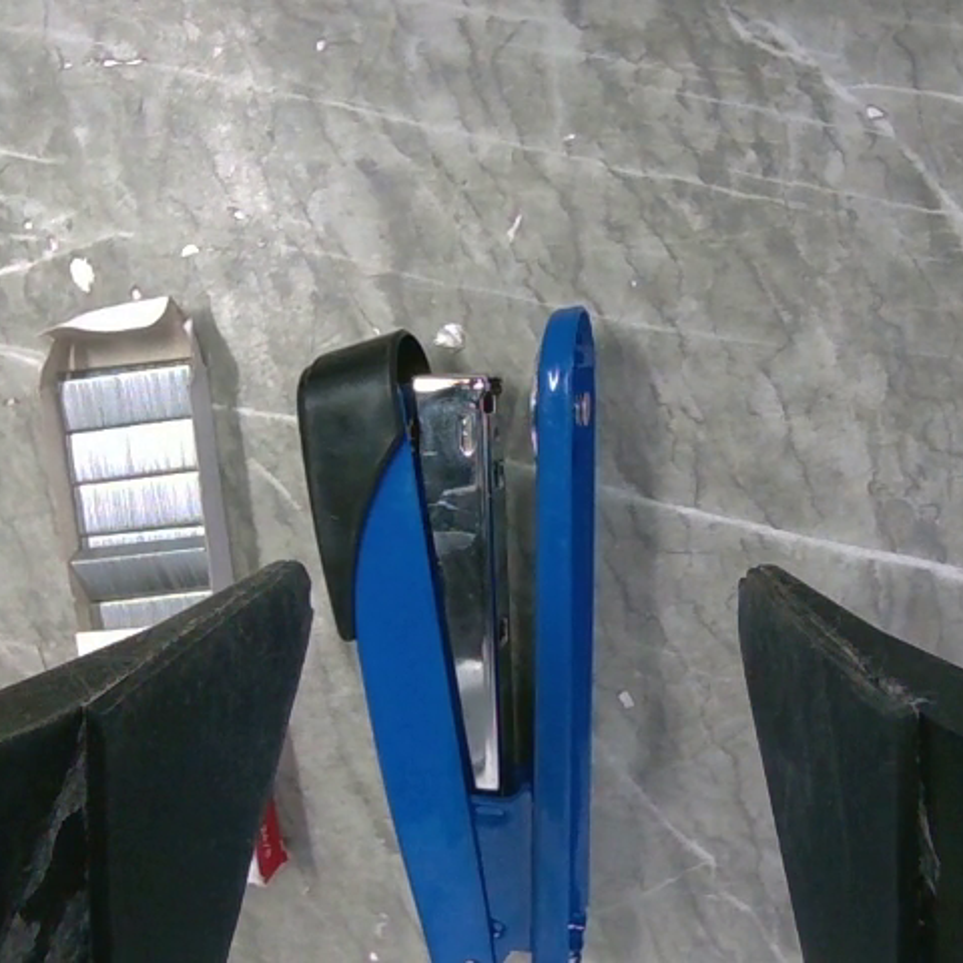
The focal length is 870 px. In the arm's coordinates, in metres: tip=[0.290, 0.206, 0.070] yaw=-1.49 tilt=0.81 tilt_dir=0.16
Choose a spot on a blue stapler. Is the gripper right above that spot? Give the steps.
Blue stapler: pixel (478, 691)
Going straight down, the gripper lands at: (539, 561)
Error right in the picture: about -0.015 m
Error up in the picture: about -0.031 m
Picture right, in the arm's axes = (cos(yaw), sin(yaw)) = (cos(-1.49), sin(-1.49)) = (0.081, -0.997)
Picture up, in the arm's axes = (-sin(yaw), cos(yaw)) = (0.997, 0.081)
Move = error right * picture right + error up * picture up = -0.015 * (0.081, -0.997) + (-0.031) * (0.997, 0.081) = (-0.032, 0.012) m
New position = tip + move = (0.290, 0.206) + (-0.032, 0.012) = (0.258, 0.218) m
Length of the move = sqrt((-0.032)^2 + 0.012^2) = 0.034 m
Lined up (within 0.02 m)? 0.034 >= 0.02, so no
